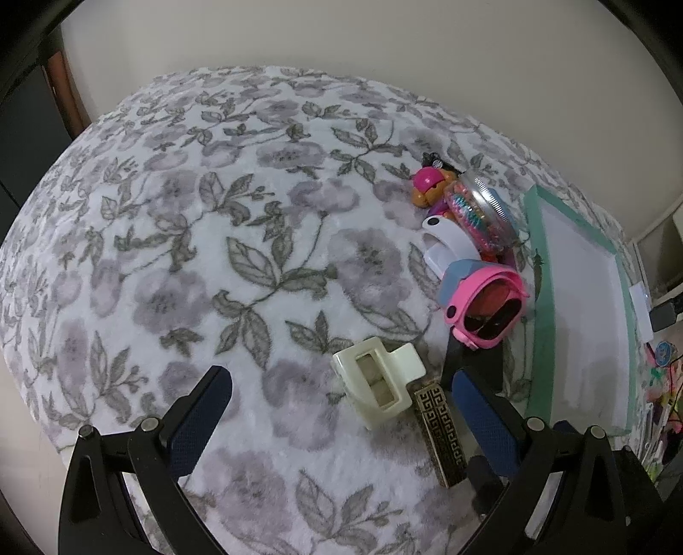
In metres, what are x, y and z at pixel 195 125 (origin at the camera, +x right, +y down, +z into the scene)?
(-0.205, -0.238, 0.273)

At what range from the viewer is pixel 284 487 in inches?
5.46

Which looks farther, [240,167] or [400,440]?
[240,167]

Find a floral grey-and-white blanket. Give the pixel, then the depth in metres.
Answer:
(179, 239), 0.201 metres

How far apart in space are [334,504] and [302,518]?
0.025 metres

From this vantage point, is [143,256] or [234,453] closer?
[234,453]

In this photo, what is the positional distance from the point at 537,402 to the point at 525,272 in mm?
137

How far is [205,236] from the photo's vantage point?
205mm

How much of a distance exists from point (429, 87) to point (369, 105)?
0.157 meters

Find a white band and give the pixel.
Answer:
[448, 243]

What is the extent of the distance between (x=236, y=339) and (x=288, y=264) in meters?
0.071

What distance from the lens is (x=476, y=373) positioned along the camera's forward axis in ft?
0.326

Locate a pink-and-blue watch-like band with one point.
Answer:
[483, 299]

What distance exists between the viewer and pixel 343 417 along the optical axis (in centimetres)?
16.3

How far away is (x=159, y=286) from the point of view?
18.3cm

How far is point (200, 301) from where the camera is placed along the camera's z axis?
0.183 meters

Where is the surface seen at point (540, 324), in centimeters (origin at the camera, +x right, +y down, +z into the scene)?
(19.2, 2.9, 19.6)

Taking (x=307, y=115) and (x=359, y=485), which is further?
(x=307, y=115)

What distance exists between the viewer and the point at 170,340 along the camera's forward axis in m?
0.168

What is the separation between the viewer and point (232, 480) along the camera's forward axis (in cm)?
13.5

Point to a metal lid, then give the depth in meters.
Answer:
(489, 194), 0.149 meters
